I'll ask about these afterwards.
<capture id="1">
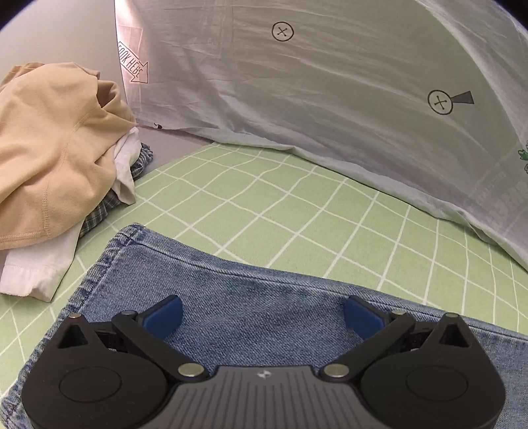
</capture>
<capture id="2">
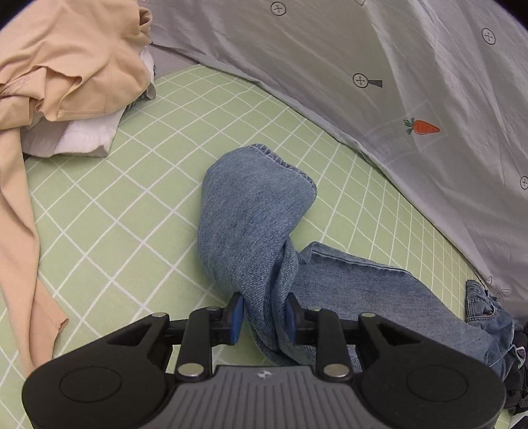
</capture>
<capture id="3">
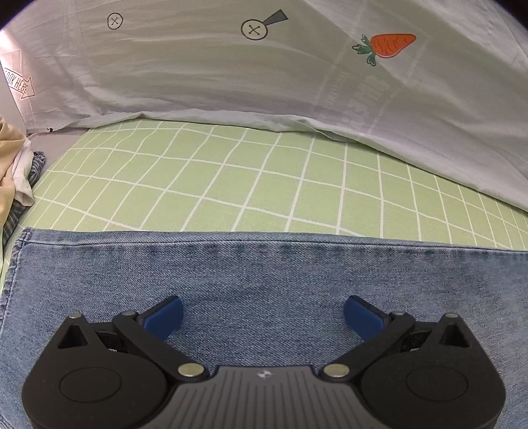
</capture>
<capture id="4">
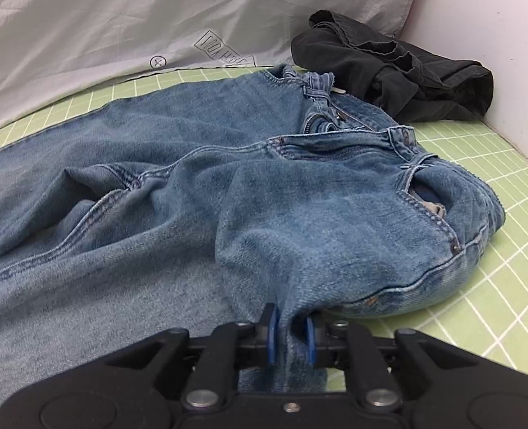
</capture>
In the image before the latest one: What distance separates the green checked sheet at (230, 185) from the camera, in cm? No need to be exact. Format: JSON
{"value_cm": 21}
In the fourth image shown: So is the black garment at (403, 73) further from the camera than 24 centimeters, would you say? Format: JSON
{"value": true}
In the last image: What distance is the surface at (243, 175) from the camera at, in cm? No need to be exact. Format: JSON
{"value_cm": 22}
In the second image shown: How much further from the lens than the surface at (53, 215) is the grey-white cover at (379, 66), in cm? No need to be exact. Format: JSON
{"value_cm": 11}
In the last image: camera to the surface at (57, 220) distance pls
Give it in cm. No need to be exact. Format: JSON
{"value_cm": 20}
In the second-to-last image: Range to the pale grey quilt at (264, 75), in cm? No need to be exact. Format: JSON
{"value_cm": 23}
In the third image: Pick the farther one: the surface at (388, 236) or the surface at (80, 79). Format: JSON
{"value": "surface at (80, 79)"}
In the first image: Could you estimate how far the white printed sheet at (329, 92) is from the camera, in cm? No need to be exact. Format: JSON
{"value_cm": 23}
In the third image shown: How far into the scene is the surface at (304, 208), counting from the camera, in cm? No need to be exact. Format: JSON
{"value_cm": 20}
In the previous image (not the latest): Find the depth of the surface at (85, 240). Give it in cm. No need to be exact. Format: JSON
{"value_cm": 17}
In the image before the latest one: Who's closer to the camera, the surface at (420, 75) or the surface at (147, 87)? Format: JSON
{"value": "surface at (420, 75)"}
